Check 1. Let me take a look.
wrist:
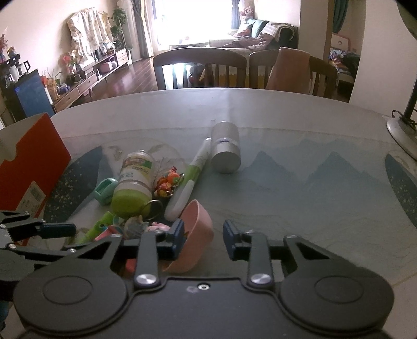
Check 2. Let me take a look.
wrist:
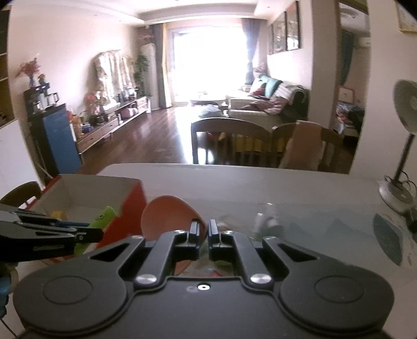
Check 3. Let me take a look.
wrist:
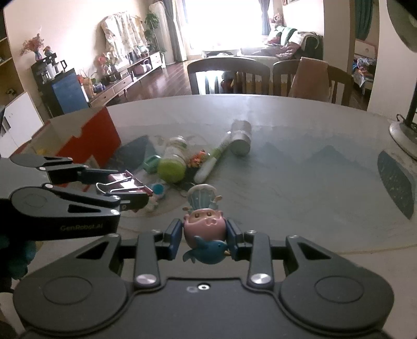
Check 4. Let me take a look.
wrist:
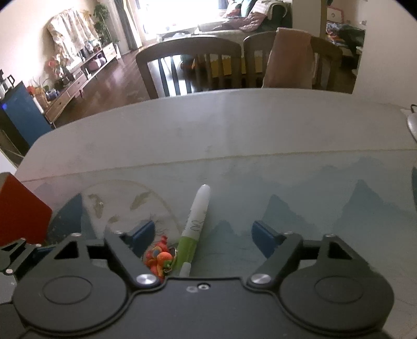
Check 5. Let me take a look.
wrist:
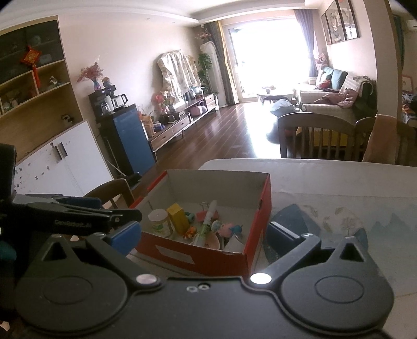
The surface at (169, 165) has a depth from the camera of 260.7 centimetres.
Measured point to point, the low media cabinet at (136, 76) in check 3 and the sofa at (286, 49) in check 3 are 280.7 centimetres apart.
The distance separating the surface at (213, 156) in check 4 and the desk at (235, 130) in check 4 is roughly 6.1 centimetres.
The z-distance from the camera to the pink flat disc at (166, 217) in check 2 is 15.3 centimetres.
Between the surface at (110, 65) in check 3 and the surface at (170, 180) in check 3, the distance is 335.9 centimetres.
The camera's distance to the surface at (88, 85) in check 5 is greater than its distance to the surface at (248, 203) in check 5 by 144.4 centimetres.
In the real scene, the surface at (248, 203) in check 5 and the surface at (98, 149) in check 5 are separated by 189.2 centimetres, point to point.
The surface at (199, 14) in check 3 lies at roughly 334.7 centimetres from the camera.
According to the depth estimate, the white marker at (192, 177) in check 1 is 23.7 centimetres from the camera.
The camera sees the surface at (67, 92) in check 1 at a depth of 202.8 centimetres.
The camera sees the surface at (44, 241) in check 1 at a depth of 19.9 centimetres.
